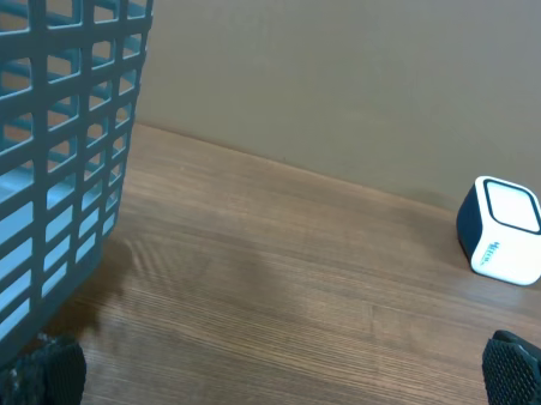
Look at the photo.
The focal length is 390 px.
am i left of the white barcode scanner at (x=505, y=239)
yes

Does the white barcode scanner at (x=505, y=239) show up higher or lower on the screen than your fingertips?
higher

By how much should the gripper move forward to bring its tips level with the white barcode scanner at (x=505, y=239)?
32.8 cm

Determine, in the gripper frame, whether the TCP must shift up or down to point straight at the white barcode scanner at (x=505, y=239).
down

